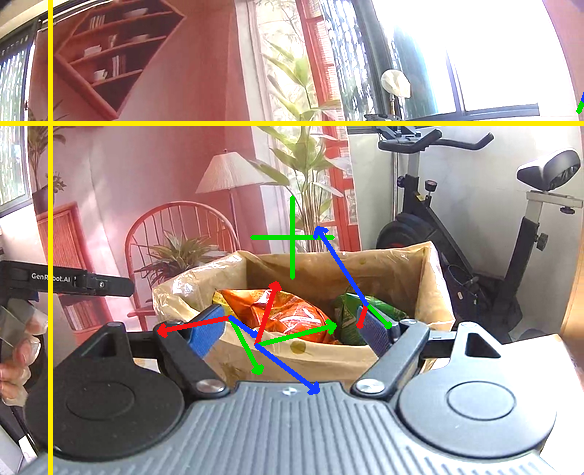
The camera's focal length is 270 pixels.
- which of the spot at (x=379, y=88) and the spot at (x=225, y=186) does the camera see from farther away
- the spot at (x=379, y=88)
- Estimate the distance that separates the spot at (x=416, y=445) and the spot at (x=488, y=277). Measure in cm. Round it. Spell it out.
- one hundred centimetres
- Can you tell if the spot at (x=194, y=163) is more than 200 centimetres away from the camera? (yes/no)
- no
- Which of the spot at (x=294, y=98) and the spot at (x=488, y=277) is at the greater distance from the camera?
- the spot at (x=294, y=98)
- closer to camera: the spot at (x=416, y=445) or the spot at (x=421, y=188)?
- the spot at (x=416, y=445)
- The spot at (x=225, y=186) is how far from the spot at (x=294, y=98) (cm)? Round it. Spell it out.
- forty-two centimetres
